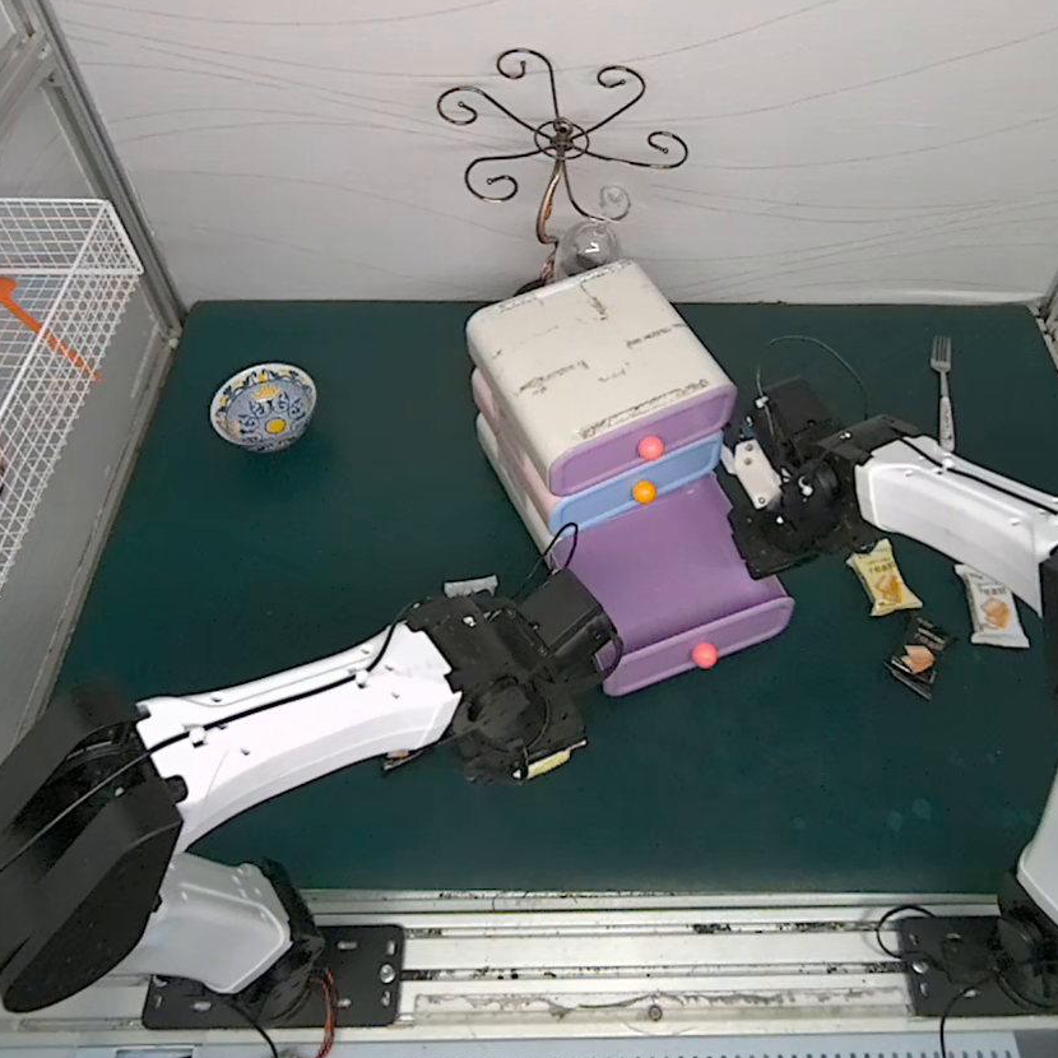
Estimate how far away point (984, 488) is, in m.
0.605
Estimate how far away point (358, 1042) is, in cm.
72.2
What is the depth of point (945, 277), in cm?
122.4
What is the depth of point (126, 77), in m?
0.996
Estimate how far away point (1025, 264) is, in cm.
123.4
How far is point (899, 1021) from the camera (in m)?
0.734
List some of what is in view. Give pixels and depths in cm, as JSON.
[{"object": "black cookie packet", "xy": [915, 663], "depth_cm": 91.0}, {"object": "blue patterned bowl", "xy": [261, 407], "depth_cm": 110.3}, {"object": "brown wire mug tree", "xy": [569, 148], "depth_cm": 94.3}, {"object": "metal fork", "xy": [942, 352], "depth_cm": 119.7}]
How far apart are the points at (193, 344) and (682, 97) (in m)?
0.704
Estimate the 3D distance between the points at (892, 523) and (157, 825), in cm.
49.8
